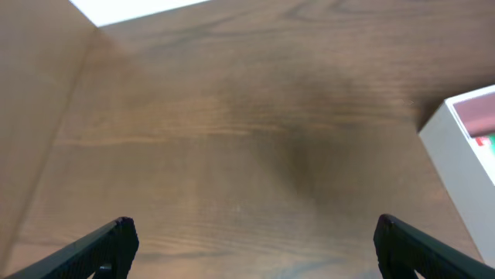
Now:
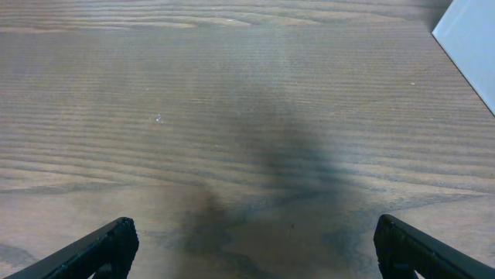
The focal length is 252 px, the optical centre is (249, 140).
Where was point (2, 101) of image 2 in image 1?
[146, 195]
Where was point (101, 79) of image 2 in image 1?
[199, 179]
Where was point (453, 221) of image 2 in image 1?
out of view
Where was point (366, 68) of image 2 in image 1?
[369, 167]
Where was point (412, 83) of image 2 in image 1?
[401, 179]
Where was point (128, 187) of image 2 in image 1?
[229, 255]
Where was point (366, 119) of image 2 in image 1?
[368, 209]
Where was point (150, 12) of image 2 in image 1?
[219, 121]
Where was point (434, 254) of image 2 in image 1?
on the gripper
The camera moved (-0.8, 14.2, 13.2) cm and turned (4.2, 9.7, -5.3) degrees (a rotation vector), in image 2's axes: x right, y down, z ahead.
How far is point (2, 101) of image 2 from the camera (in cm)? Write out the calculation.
Same point in image 1: (146, 195)
Lens distortion: small
With the camera's turn undone = (146, 195) rotated by (-4.2, -9.7, 5.3) degrees = (83, 208)
Disparity in y = 208 - 101 = 107 px
Pixels from centre = 208 - 140 = 68 px
Depth = (focal length * move down - pixels from centre * move ahead) / disparity = (252 * 14.2 - 68 * 13.2) / 107 = (3578.4 - 897.6) / 107 = 2680.8 / 107 = 25.1 cm
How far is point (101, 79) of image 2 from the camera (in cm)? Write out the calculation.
Same point in image 1: (199, 179)
Lens distortion: small
With the camera's turn undone = (199, 179) rotated by (-4.2, -9.7, 5.3) degrees = (147, 194)
Disparity in y = 194 - 79 = 115 px
Pixels from centre = 194 - 140 = 54 px
Depth = (focal length * move down - pixels from centre * move ahead) / disparity = (252 * 14.2 - 54 * 13.2) / 115 = (3578.4 - 712.8) / 115 = 2865.6 / 115 = 24.9 cm
